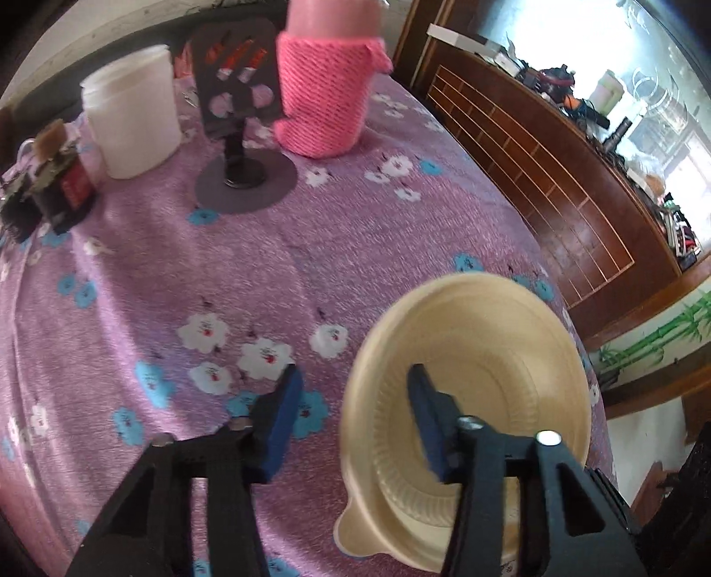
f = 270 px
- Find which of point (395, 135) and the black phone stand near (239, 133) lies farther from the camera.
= point (395, 135)
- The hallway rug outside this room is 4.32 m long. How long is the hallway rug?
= The hallway rug is 4.32 m long.
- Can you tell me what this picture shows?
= A robot gripper's dark fingers reach over a cream plastic bowl on a purple flowered cloth, with a white tub, a dark stand and a pink knit-covered container farther back.
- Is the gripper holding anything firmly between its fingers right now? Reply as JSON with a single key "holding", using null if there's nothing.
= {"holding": null}
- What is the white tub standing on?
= The flowered tablecloth
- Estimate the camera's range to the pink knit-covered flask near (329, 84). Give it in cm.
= 14.4
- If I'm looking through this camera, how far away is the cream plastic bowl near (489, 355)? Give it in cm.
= 15.3
